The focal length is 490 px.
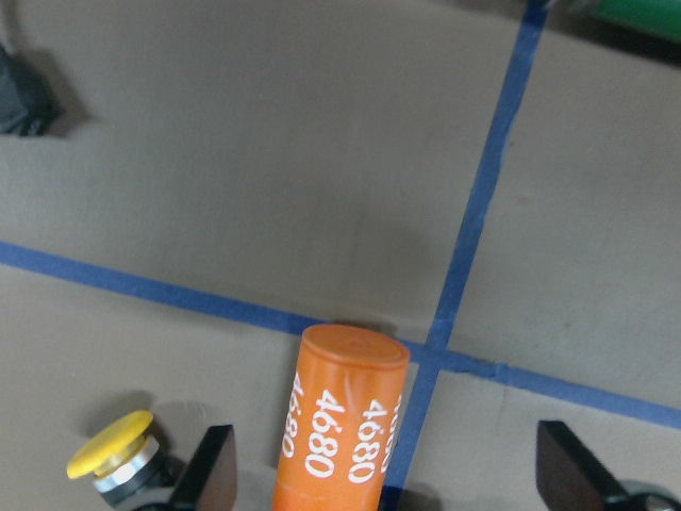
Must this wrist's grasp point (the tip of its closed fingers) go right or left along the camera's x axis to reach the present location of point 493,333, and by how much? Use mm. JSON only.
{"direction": "right", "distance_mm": 50}

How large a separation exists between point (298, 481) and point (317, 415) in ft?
0.096

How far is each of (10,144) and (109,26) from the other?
0.060m

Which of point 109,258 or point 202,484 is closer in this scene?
point 202,484

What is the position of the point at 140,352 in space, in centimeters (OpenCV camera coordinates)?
(-8.3, 3.9, 20.3)

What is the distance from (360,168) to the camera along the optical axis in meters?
0.195

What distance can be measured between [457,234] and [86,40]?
0.529 feet

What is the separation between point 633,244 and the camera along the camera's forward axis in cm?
20.4

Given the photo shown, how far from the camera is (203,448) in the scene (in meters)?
0.131

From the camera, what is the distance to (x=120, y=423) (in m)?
0.203

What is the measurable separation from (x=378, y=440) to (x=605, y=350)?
0.106 metres

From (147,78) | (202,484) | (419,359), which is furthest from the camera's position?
(419,359)

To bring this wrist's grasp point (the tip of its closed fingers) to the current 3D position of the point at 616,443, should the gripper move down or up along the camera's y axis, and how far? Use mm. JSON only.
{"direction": "down", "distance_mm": 23}

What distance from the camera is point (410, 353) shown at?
208mm

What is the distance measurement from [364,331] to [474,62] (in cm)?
11.5

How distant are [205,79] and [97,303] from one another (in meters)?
0.100

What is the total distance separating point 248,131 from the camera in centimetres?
19.1

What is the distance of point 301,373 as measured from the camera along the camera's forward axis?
0.190m

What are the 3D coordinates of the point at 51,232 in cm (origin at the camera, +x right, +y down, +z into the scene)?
(-11.6, -1.0, 19.7)

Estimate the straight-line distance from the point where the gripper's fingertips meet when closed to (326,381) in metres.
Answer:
0.031

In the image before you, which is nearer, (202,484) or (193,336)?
(202,484)

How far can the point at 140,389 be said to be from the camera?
0.205 m

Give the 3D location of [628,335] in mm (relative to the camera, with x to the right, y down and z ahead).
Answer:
(121, 33, 210)

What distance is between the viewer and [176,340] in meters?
0.203

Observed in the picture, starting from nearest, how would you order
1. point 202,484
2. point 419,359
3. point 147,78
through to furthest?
1. point 202,484
2. point 147,78
3. point 419,359

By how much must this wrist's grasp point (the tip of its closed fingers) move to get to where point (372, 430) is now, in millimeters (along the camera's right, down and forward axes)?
(-1, 7, 24)
